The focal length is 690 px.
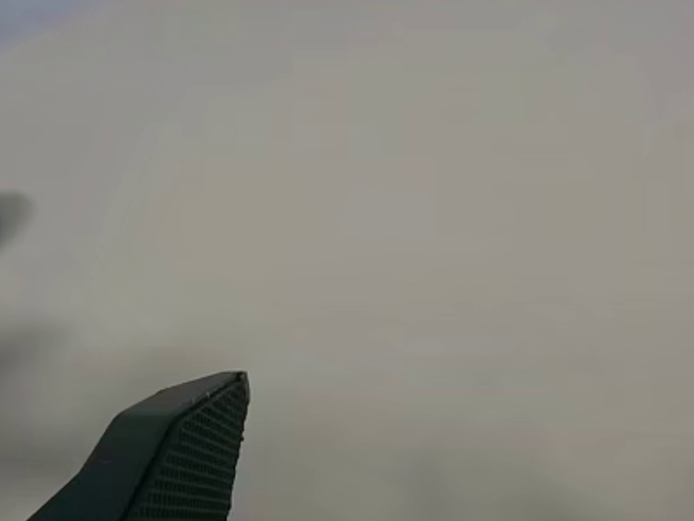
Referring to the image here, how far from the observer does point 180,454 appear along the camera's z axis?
7.6cm

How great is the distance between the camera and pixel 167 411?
80 millimetres

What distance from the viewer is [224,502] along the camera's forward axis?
0.093 metres

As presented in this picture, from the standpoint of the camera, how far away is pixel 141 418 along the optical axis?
0.079 meters

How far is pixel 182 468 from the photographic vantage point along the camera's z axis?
0.077 m

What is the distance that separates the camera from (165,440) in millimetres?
75

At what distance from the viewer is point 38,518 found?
0.065 m

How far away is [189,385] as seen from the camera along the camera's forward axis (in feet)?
0.311

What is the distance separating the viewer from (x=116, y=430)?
3.04 inches
